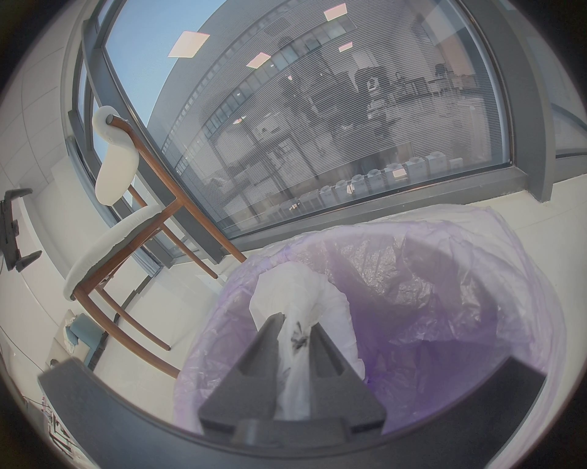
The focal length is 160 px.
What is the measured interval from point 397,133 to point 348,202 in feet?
0.923

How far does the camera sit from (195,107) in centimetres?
46.6

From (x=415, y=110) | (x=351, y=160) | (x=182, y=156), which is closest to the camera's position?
(x=415, y=110)

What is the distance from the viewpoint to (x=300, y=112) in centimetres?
40.8

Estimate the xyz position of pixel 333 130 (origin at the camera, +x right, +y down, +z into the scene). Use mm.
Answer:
(124, -320, 420)

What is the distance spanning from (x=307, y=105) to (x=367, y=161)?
25.2 centimetres

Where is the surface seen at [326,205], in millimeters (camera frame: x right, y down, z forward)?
(135, -116, 605)

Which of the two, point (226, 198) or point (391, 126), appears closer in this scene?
point (391, 126)

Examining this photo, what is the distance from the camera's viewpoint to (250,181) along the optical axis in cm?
65.3

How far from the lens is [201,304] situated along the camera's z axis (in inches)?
26.55

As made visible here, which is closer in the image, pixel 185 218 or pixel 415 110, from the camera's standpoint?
pixel 415 110

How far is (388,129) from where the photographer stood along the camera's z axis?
354 mm

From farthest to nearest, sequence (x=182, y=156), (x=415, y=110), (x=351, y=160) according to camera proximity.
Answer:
(x=182, y=156), (x=351, y=160), (x=415, y=110)

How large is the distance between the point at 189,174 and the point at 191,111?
0.335m

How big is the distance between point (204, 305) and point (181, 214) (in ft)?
1.630

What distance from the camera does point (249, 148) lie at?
54.7 cm

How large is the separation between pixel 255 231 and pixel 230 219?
18.2 cm

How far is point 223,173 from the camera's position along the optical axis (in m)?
0.661

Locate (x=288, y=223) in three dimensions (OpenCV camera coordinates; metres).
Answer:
(-0.018, -0.049, 0.661)

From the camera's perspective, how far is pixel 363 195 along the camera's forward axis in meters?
0.520

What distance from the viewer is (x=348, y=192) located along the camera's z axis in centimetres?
53.8

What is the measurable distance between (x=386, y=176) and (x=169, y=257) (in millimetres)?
2421
